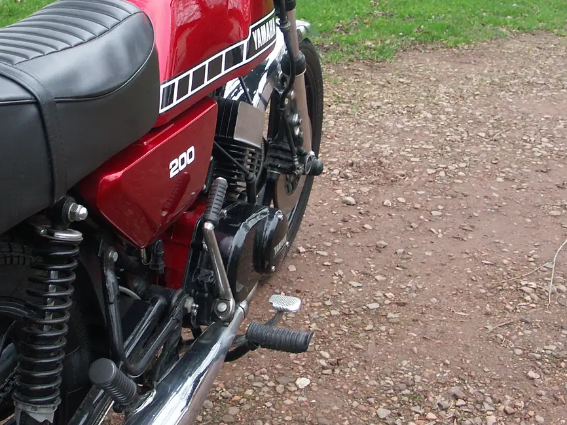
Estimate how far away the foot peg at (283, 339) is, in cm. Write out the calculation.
Endpoints: (245, 333), (309, 344)
Actual size ≈ 10.3 cm
Size in pixels = √((309 − 245)² + (344 − 333)²) = 65 px
Focal length ≈ 850 px
Distance = focal length × actual size / size in pixels = 850 × 10.3 / 65 = 134.7 cm
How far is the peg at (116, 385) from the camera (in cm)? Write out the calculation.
Endpoints: (92, 362), (134, 402)
Actual size ≈ 7.5 cm
Size in pixels = √((134 − 92)² + (402 − 362)²) = 58 px
Distance = focal length × actual size / size in pixels = 850 × 7.5 / 58 = 109.9 cm
